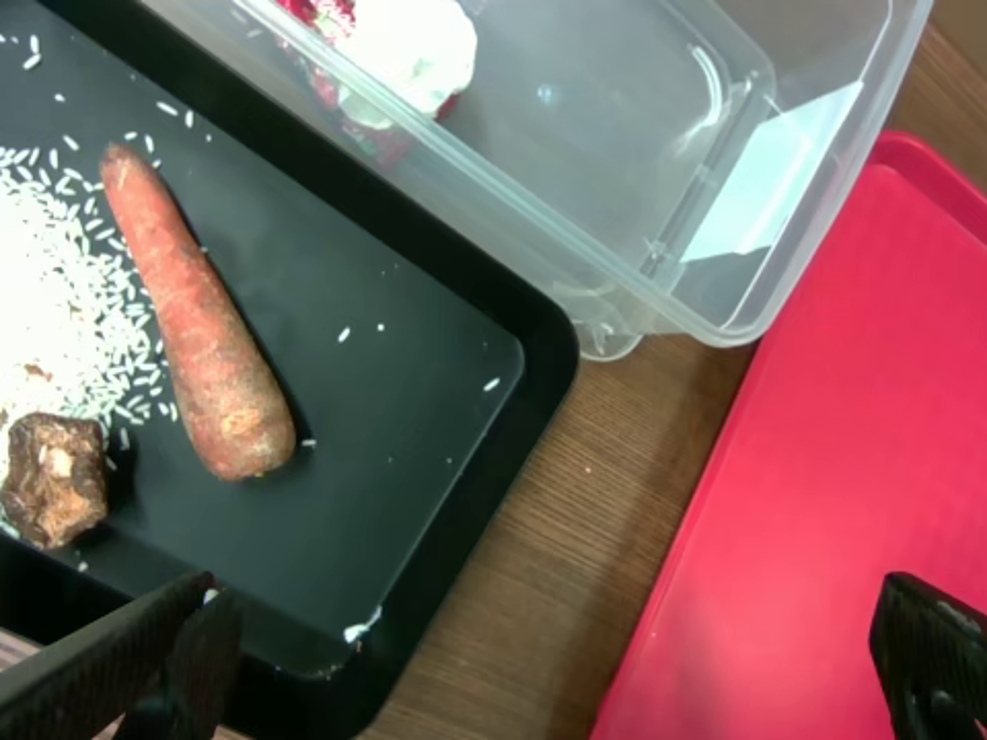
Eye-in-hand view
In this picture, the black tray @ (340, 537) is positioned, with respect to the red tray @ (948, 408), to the left.
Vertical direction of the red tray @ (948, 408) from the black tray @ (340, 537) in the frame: up
